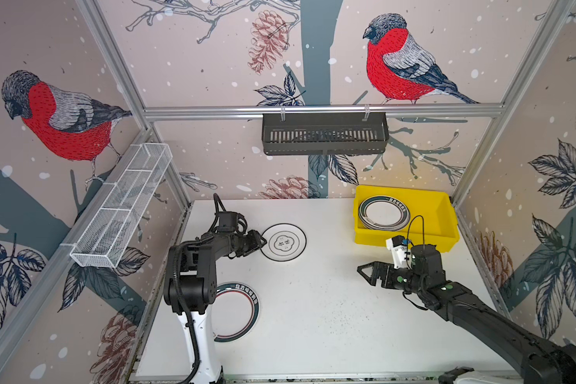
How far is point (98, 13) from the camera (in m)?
0.752
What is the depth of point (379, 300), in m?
0.948
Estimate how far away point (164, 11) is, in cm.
77.7
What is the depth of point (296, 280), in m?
0.997
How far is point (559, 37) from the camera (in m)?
0.780
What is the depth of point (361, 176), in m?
1.222
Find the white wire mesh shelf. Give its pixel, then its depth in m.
(102, 243), 0.712 m
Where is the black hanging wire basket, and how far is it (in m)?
(293, 135), 1.104 m
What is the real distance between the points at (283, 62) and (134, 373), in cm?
102.9
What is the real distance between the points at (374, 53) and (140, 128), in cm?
81.4
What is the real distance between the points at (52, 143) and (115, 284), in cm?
41.3
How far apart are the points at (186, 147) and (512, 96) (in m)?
1.148
